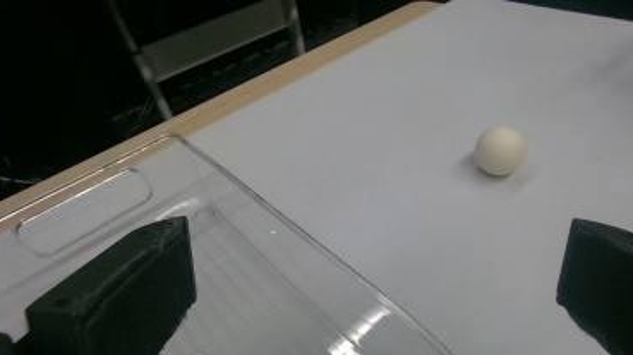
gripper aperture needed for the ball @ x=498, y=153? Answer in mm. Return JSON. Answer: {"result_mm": 39}
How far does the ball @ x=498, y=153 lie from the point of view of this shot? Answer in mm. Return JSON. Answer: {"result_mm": 292}
